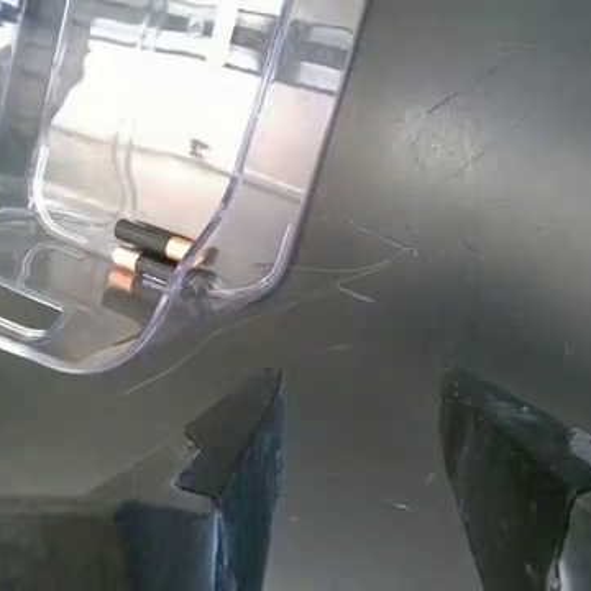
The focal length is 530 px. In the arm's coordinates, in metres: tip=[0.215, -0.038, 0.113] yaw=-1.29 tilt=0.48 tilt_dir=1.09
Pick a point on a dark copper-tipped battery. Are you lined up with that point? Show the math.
Dark copper-tipped battery: pixel (156, 240)
Going straight down, the gripper lands at: (429, 334)
Error right in the picture ~ -0.121 m
Error up in the picture ~ 0.041 m
Picture right, in the arm's axes = (cos(yaw), sin(yaw)) = (cos(-1.29), sin(-1.29)) = (0.277, -0.961)
Picture up, in the arm's axes = (-sin(yaw), cos(yaw)) = (0.961, 0.277)
Move = error right * picture right + error up * picture up = -0.121 * (0.277, -0.961) + 0.041 * (0.961, 0.277) = (0.006, 0.128) m
Target = tip + move = (0.215, -0.038) + (0.006, 0.128) = (0.221, 0.090) m
Length of the move = sqrt(0.006**2 + 0.128**2) = 0.128 m
Lined up (within 0.02 m)? 0.128 >= 0.02, so no
